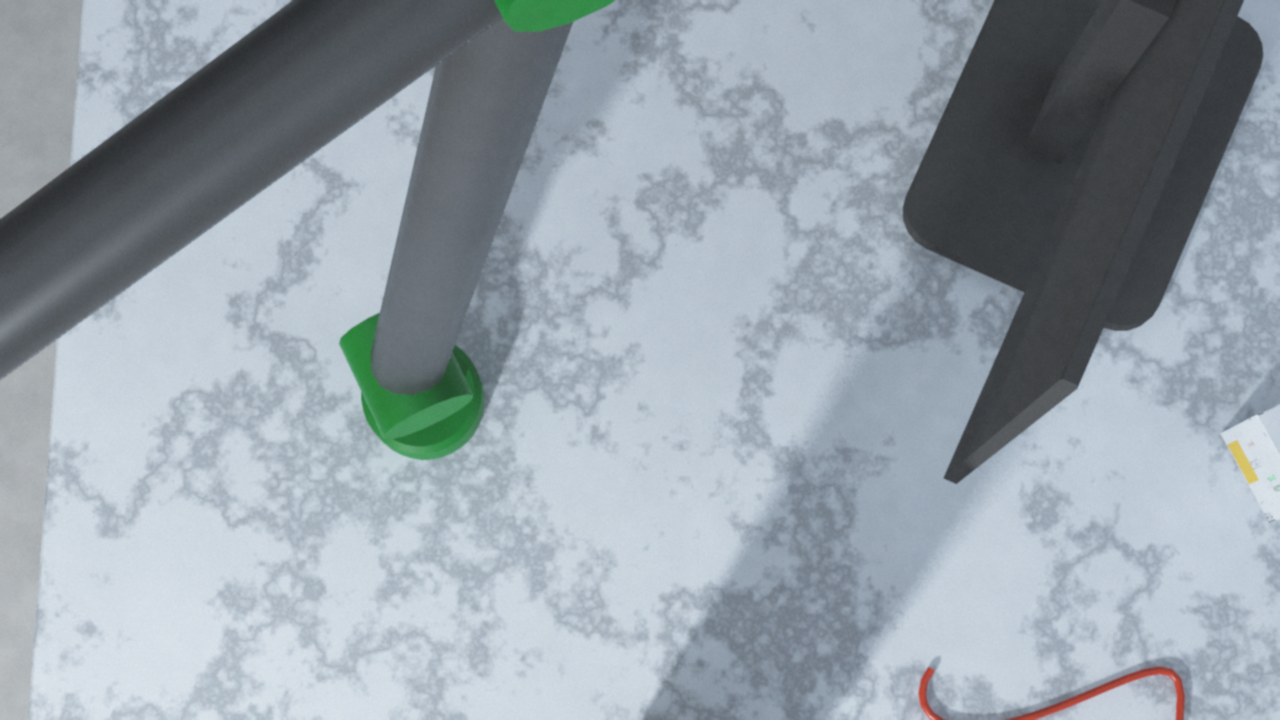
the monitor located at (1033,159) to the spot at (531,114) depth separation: 0.54 meters
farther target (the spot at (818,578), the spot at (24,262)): the spot at (818,578)
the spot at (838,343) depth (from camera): 1.29 meters
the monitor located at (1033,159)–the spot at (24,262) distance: 0.78 meters
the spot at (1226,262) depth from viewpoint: 1.30 meters
